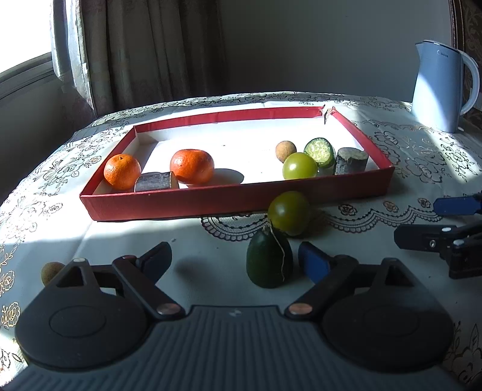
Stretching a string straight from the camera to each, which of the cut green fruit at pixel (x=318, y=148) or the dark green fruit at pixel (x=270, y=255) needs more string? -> The cut green fruit.
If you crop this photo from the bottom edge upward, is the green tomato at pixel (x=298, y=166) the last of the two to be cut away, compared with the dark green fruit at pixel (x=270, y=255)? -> Yes.
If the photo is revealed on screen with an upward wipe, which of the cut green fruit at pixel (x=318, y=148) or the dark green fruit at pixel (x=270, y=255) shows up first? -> The dark green fruit.
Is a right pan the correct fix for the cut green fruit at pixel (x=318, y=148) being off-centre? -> Yes.
